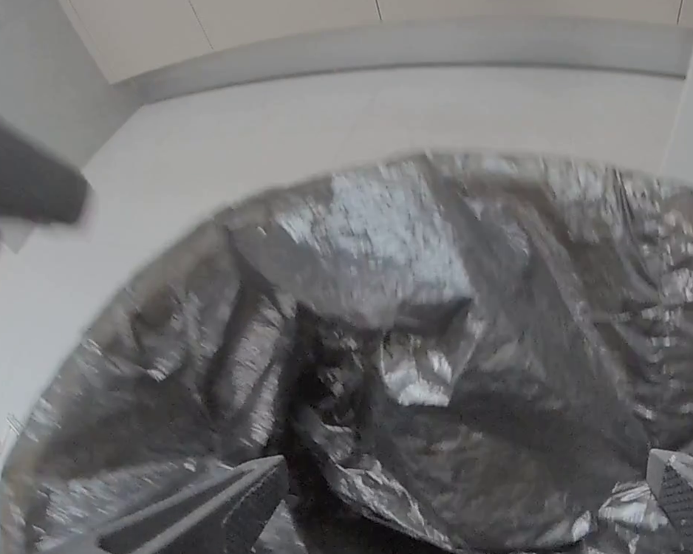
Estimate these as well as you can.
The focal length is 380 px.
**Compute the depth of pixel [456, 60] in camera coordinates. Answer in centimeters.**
About 60.5 cm from the camera.

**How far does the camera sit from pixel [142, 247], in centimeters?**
Around 58.9 cm.

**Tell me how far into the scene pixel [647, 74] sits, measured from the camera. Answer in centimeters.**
Its depth is about 44.1 cm.

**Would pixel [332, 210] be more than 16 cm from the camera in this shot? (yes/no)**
no

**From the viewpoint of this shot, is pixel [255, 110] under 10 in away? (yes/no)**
no

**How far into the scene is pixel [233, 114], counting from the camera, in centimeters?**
It's about 75.8 cm away.

